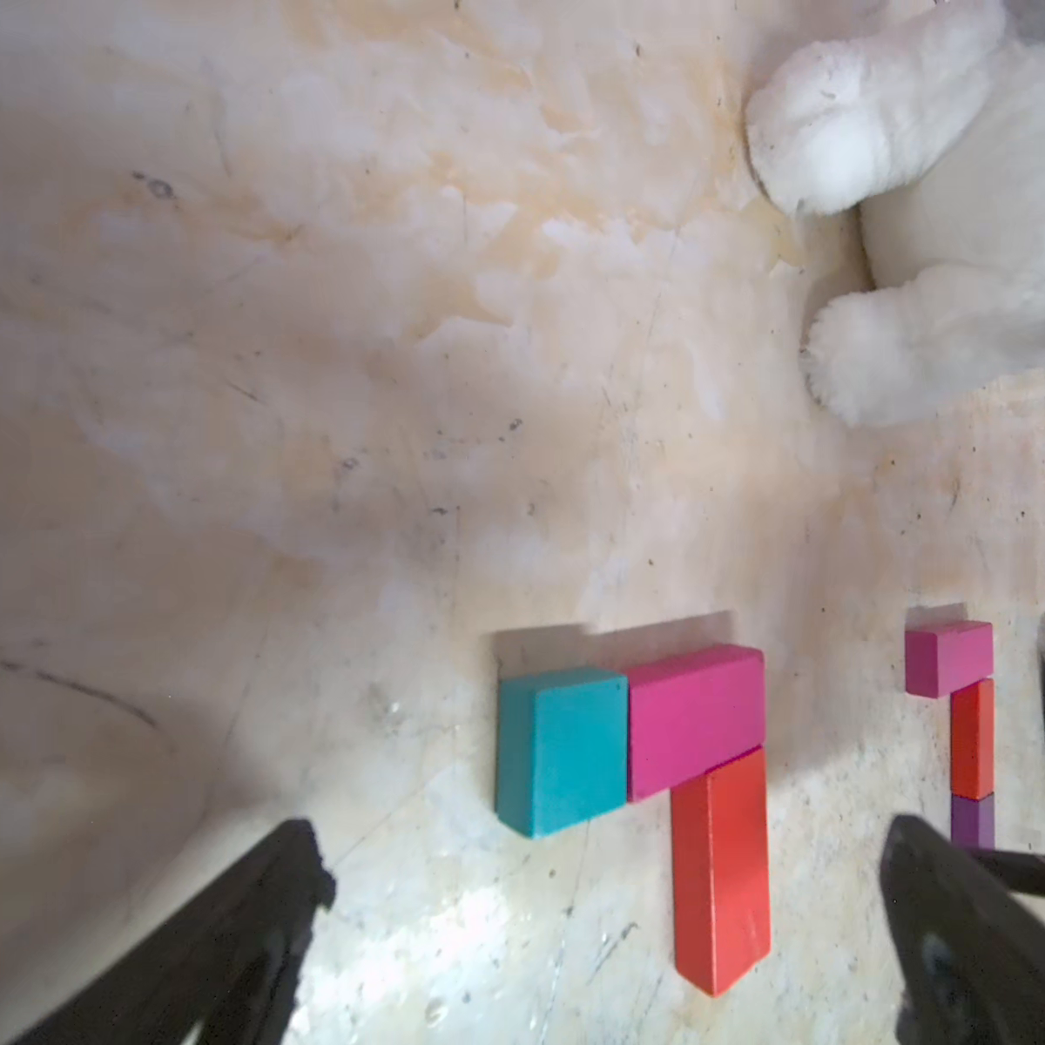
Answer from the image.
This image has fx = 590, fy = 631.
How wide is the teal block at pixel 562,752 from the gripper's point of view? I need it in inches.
1.2

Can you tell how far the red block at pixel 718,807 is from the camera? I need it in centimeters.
17.0

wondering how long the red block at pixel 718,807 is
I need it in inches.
2.4

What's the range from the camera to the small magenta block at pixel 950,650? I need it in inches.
11.6

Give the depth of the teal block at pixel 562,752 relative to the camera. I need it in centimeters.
13.2

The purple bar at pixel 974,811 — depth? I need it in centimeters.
32.2

